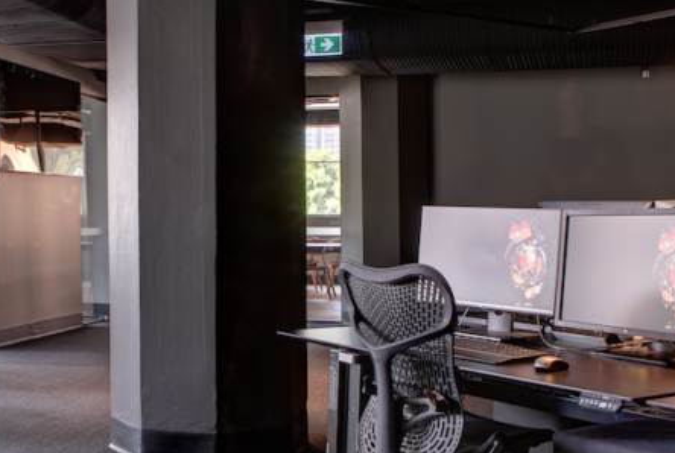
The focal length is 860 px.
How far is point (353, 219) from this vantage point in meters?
10.0

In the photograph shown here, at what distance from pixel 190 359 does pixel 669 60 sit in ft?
19.0

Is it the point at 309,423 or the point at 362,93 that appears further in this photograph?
the point at 362,93

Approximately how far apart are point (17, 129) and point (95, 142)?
6.08 feet

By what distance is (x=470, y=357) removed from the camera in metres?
3.35

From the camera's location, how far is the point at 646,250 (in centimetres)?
335

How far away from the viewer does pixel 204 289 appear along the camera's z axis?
173 inches

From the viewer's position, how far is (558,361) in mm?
3205

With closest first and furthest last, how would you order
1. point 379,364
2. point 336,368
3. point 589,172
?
1. point 379,364
2. point 336,368
3. point 589,172

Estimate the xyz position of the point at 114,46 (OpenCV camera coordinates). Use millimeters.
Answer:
(-1221, -987, 4594)

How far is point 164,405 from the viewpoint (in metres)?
4.44

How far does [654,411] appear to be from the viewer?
2.63 meters

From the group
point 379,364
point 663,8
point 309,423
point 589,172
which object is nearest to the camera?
point 379,364

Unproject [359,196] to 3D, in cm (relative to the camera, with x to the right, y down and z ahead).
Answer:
(22, -34, 987)

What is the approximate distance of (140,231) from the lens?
444cm

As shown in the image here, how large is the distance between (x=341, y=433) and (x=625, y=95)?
259 inches

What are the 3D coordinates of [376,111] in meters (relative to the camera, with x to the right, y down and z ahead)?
(0.40, -1.28, 9.67)

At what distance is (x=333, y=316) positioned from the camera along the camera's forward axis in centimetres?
1095

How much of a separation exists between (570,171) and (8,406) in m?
6.44

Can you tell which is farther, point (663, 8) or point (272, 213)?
point (663, 8)

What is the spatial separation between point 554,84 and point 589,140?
71 centimetres

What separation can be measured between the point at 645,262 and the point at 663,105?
21.8ft

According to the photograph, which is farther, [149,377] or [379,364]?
[149,377]
